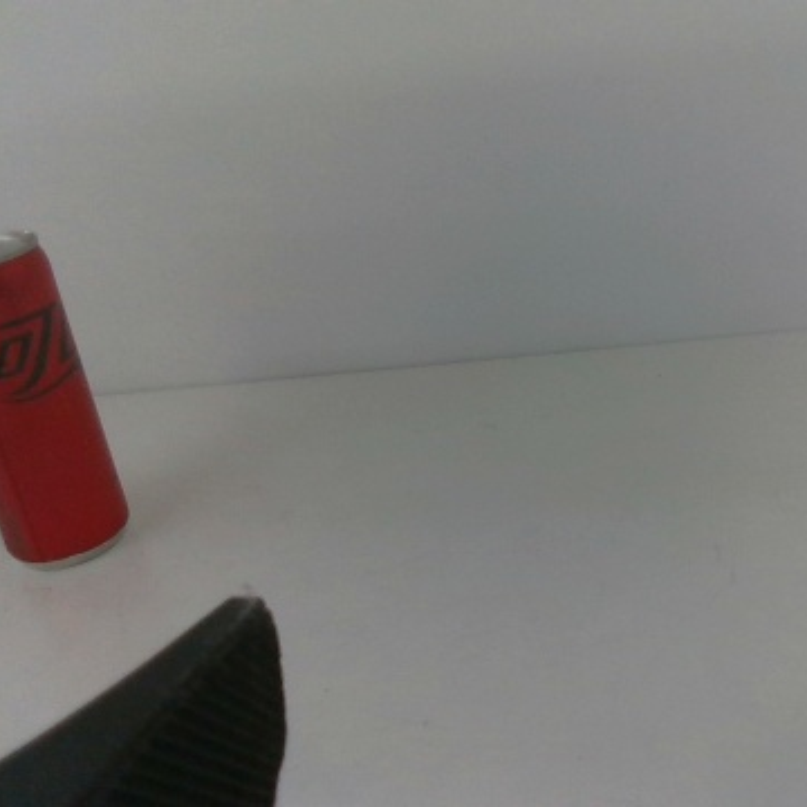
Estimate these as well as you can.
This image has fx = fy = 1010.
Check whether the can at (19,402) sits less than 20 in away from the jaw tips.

Yes

